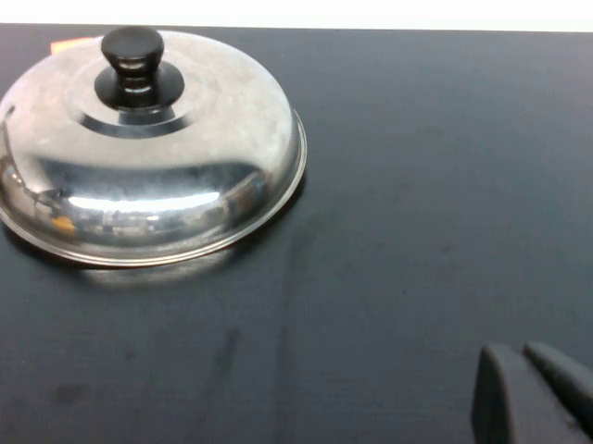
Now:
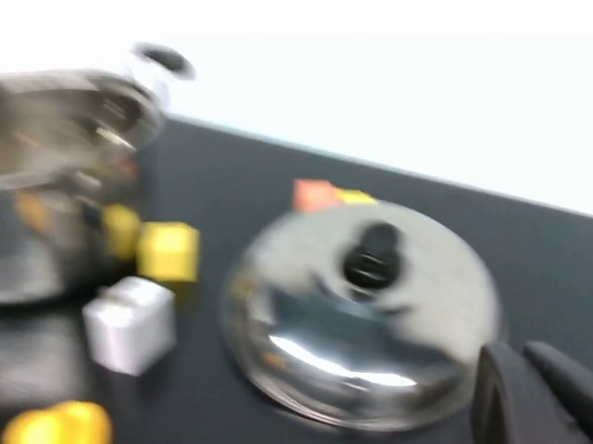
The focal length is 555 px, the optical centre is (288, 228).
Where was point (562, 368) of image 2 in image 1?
on the gripper
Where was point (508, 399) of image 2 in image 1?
on the gripper
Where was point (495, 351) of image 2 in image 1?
on the gripper
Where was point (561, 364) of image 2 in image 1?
on the gripper
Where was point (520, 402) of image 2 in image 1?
on the gripper
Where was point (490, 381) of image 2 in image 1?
on the gripper
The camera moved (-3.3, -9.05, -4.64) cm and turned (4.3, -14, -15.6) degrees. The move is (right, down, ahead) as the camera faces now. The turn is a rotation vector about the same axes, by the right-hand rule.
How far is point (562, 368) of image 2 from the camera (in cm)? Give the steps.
Same point in image 1: it moves with the camera, so can't triangulate
Depth by eye ≈ 10.0 cm
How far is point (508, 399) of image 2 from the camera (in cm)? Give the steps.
Same point in image 1: it moves with the camera, so can't triangulate
Depth by eye ≈ 9.0 cm
